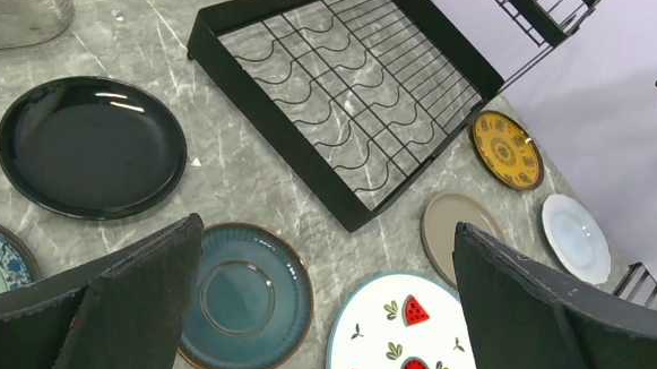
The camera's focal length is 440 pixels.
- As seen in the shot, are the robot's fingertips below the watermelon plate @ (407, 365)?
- No.
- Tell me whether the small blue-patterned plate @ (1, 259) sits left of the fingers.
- Yes.
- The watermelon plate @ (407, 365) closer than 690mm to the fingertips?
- Yes.
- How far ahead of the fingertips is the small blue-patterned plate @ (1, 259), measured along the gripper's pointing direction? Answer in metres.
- 0.08m.
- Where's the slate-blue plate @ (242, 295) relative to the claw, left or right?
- Going by the photo, left.
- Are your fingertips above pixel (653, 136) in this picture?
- No.
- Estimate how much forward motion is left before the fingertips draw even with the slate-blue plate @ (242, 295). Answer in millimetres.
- Still 93mm.
